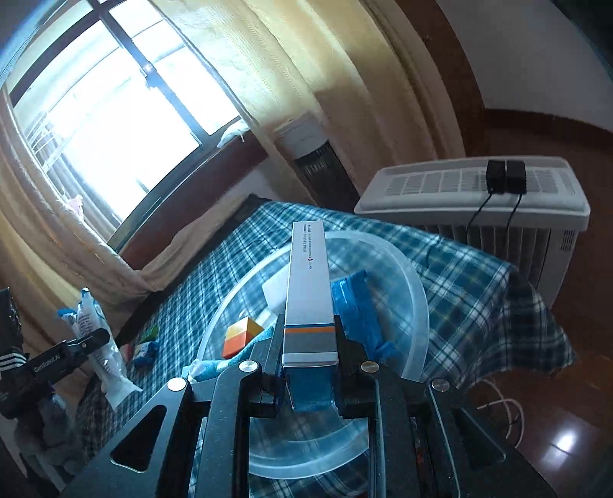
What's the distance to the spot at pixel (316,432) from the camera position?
0.14 meters

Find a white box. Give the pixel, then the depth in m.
(274,293), 0.23 meters

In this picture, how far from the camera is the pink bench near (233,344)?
No pink bench visible

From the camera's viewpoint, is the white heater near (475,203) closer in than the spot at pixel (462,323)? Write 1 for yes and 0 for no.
0

